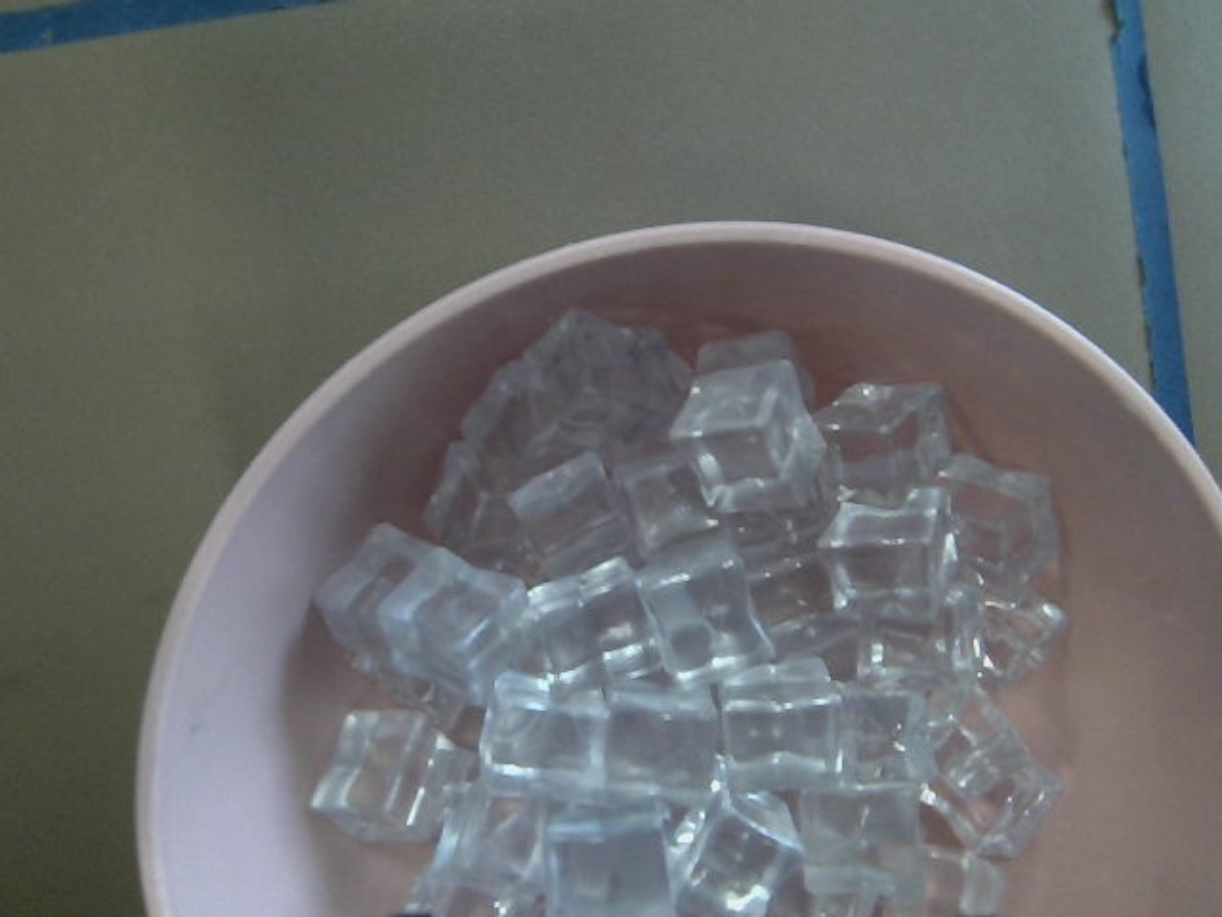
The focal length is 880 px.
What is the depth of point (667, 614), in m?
0.187
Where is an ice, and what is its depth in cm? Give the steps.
Pixel: (392, 778)
Endpoints: (356, 835), (426, 716)
Apparent size = √((426 - 356)² + (835 - 716)²) = 138 px
Actual size ≈ 3.1 cm
Distance = focal length × actual size / apparent size = 880 × 3.1 / 138 = 19.8 cm
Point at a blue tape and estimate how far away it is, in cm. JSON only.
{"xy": [1148, 191], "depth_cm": 24.4}
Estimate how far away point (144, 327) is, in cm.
23.8
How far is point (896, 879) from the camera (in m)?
0.194
